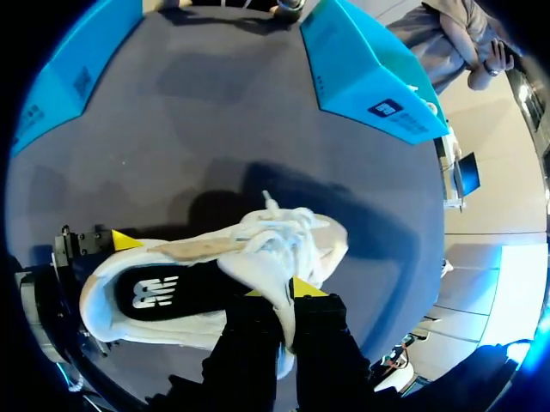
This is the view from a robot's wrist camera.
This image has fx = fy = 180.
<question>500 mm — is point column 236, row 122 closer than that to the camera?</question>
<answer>yes</answer>
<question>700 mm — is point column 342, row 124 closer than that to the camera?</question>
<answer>yes</answer>
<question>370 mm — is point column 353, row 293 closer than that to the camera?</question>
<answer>yes</answer>
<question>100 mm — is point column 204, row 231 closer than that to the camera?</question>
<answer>no</answer>
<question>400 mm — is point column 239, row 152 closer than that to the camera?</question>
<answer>yes</answer>
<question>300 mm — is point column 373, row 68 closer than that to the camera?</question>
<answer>yes</answer>
